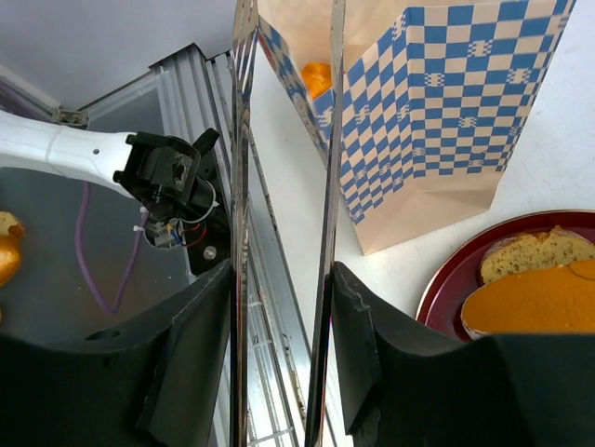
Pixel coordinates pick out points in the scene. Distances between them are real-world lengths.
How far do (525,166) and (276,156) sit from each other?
311 millimetres

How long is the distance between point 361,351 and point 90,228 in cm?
61.5

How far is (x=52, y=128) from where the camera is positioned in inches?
15.90

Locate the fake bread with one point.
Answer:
(317,78)

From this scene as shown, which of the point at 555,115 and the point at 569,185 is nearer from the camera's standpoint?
the point at 569,185

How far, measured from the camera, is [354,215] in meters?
0.323

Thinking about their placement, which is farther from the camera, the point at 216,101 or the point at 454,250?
the point at 216,101

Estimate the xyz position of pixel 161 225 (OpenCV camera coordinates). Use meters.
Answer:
(-0.202, -0.005, 0.537)

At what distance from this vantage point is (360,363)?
0.264 feet

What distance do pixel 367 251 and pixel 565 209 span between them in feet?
0.665

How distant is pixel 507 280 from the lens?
326 mm

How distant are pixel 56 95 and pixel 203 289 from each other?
0.716 meters

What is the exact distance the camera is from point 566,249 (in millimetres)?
348

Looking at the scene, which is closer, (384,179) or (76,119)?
(384,179)

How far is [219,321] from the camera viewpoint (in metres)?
0.120

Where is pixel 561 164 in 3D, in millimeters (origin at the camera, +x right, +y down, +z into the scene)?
(291, -71, 397)

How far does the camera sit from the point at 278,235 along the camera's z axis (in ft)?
1.580

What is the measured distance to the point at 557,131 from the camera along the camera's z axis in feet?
1.342
